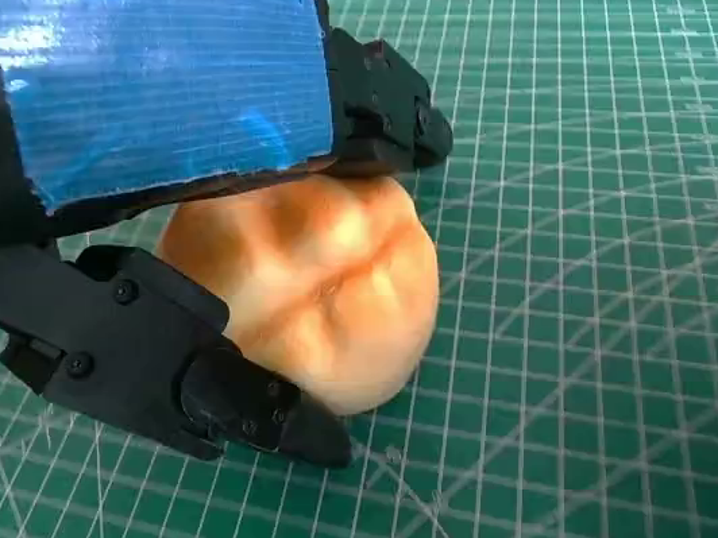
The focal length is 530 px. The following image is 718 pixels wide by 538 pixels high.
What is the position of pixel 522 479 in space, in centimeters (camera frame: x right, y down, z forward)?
(4.0, 5.2, 13.2)

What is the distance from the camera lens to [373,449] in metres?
0.14

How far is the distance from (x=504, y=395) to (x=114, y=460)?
10.8cm

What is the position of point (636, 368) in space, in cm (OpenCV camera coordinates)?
(7.4, 2.7, 14.4)

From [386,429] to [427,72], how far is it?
144 mm

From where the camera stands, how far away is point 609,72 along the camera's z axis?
0.670ft

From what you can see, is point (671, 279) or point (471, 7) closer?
point (671, 279)

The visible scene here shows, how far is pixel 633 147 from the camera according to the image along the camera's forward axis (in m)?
0.18

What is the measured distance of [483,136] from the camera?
19.3cm

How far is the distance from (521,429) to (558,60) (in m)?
0.15

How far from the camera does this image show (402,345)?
0.13m

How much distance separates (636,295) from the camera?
0.509 feet

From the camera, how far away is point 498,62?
0.700 feet

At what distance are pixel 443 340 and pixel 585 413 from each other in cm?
4.0

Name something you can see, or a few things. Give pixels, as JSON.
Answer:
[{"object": "round bread", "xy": [309, 285]}]

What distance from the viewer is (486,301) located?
15.9 cm

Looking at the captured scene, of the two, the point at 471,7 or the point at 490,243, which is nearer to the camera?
the point at 490,243

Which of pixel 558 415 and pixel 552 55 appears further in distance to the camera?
pixel 552 55
